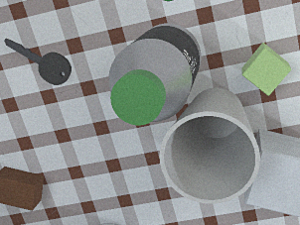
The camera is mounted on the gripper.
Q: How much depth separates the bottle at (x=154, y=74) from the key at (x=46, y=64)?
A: about 13.4 cm
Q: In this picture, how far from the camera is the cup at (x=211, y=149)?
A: about 38.2 cm
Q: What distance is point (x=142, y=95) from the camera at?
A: about 26.7 cm
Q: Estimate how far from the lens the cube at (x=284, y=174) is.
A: about 35.1 cm
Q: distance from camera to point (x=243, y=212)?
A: about 42.2 cm
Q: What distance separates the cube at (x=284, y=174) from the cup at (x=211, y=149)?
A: about 6.4 cm
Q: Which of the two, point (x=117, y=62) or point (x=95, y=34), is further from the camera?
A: point (x=95, y=34)
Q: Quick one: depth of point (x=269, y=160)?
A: about 35.0 cm
